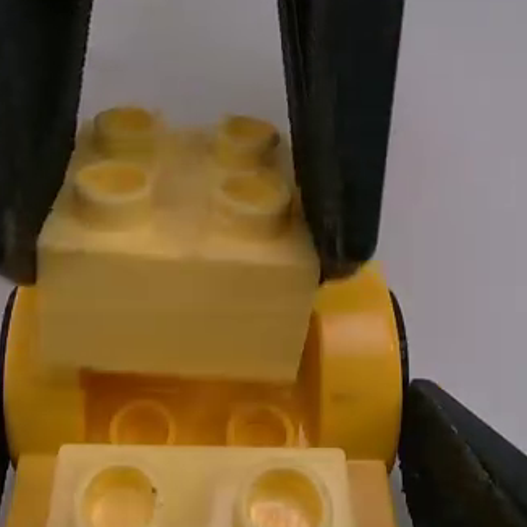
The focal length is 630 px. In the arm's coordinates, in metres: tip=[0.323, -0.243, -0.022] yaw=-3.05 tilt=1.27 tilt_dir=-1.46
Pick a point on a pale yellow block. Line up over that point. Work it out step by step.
Pale yellow block: at (196, 524)
Going straight down, the gripper lands at: (196, 417)
Offset right in the picture ≈ 0.001 m
Offset up in the picture ≈ -0.022 m
Picture right, in the arm's axes = (cos(yaw), sin(yaw)) = (cos(-3.05), sin(-3.05)) = (-0.996, -0.091)
Picture up, in the arm's axes = (-sin(yaw), cos(yaw)) = (0.091, -0.996)
Move = offset right × picture right + offset up × picture up = 0.001 × (-0.996, -0.091) + (-0.022) × (0.091, -0.996) = (-0.003, 0.022) m
New position = tip + move = (0.323, -0.243) + (-0.003, 0.022) = (0.320, -0.221) m
Distance to move = √((-0.003)² + 0.022²) = 0.022 m
Lined up to begin with (within 0.02 m)? 0.022 ≥ 0.02, so no
